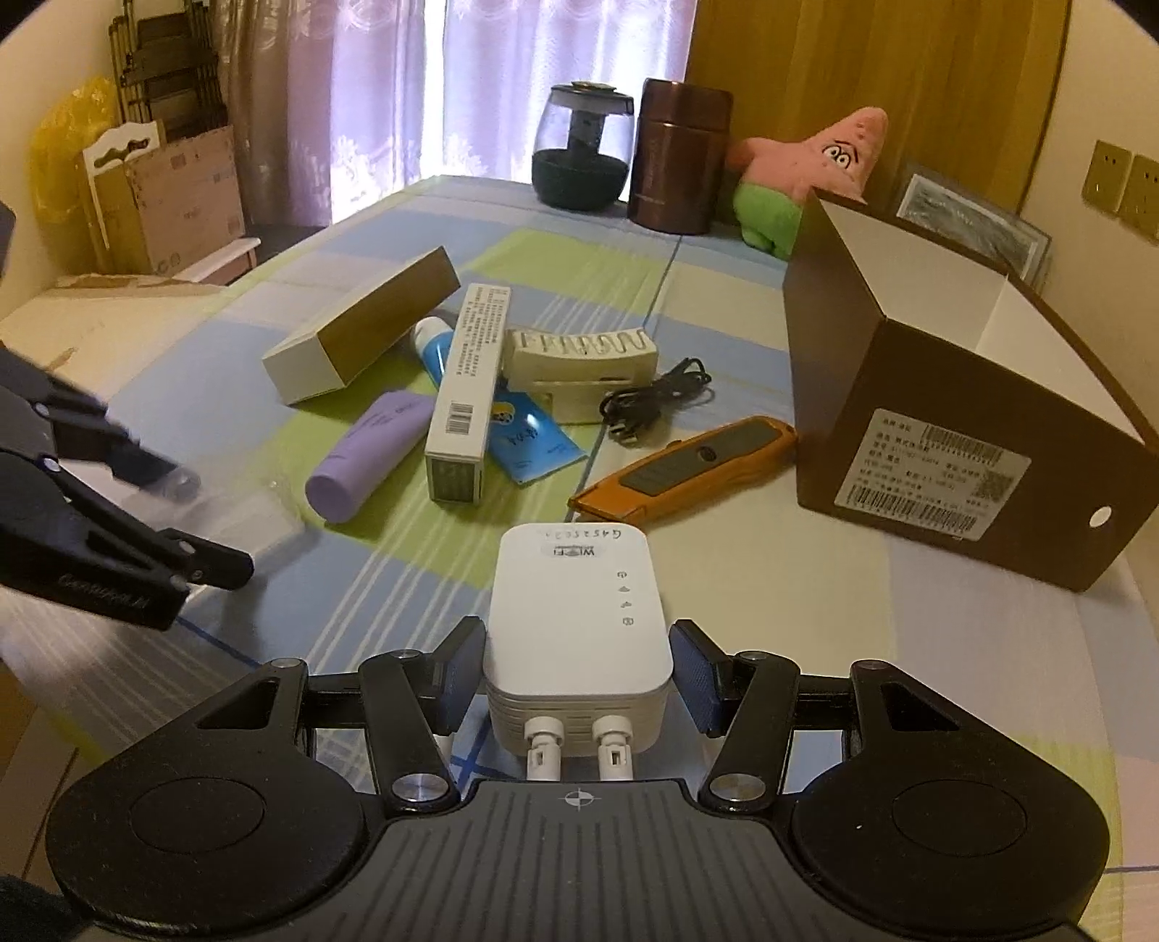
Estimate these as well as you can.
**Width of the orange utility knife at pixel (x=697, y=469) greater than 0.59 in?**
yes

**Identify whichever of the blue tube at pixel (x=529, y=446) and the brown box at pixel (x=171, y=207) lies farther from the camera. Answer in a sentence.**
Measured from the camera, the farther of the blue tube at pixel (x=529, y=446) and the brown box at pixel (x=171, y=207) is the brown box.

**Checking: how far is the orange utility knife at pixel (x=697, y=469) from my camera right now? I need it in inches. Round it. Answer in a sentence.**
The photo places the orange utility knife at pixel (x=697, y=469) at a depth of 11 in.

